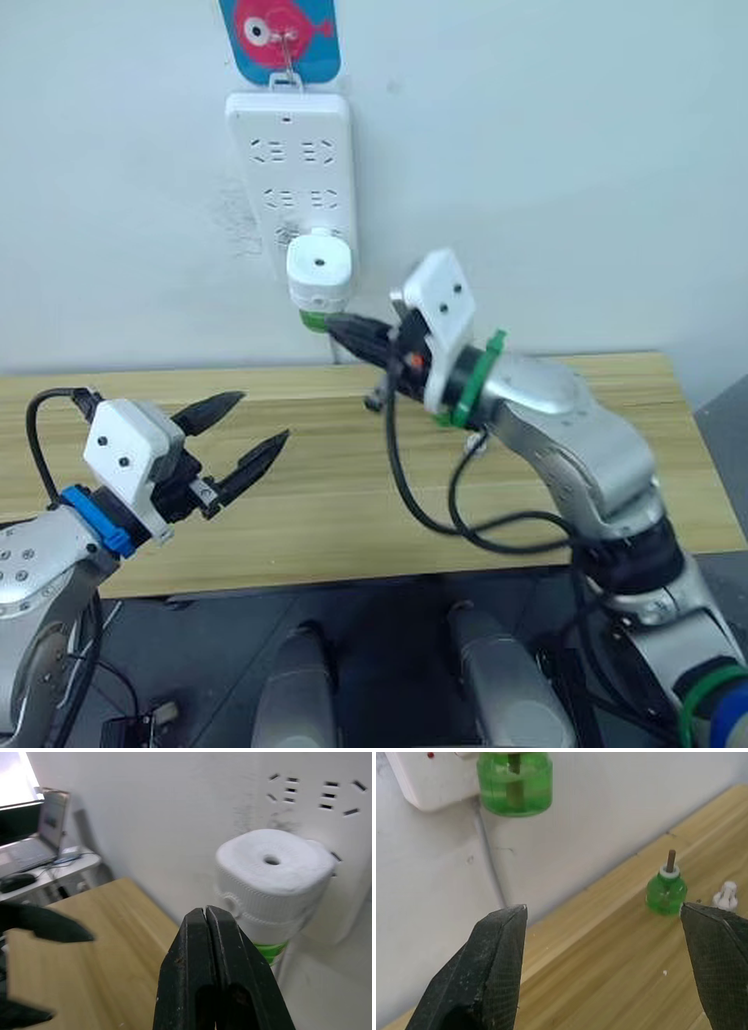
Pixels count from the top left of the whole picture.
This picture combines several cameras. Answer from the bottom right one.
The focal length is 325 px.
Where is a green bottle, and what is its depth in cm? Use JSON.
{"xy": [514, 780], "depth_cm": 18.0}
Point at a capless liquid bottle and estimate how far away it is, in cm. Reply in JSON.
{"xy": [667, 893], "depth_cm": 36.0}
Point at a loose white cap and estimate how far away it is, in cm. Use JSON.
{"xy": [725, 894], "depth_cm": 34.8}
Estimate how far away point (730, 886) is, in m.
0.342
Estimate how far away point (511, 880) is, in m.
0.320
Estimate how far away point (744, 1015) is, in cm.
6.6
